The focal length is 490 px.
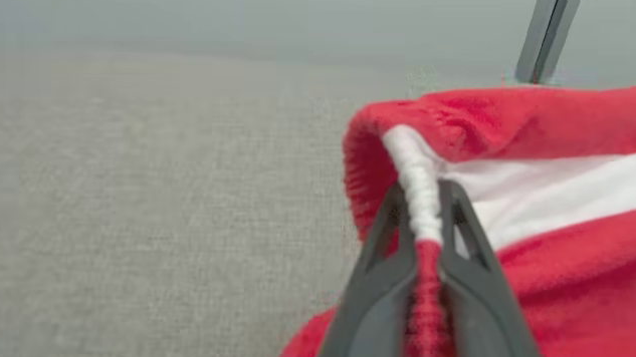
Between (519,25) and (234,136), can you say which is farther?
(519,25)

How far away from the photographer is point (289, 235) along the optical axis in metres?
0.238

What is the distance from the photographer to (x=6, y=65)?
0.377m

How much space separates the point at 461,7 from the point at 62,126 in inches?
19.65

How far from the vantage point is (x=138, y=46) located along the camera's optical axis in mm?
680

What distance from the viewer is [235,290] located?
0.214 m

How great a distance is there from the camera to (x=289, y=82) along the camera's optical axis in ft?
1.216

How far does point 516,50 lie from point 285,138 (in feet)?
1.627

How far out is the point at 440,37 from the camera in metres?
0.655

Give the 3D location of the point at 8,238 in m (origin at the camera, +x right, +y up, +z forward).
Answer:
(-0.128, -0.025, 0.240)

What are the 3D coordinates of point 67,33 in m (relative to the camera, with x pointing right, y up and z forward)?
(-0.298, 0.178, 0.670)

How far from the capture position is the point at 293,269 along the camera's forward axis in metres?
0.222

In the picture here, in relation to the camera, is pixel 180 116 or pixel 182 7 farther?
pixel 182 7

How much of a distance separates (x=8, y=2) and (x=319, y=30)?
35.7 centimetres

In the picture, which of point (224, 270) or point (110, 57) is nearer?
point (224, 270)

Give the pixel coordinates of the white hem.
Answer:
(421, 187)

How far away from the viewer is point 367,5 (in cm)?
63.4

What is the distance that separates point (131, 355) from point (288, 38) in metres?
0.533
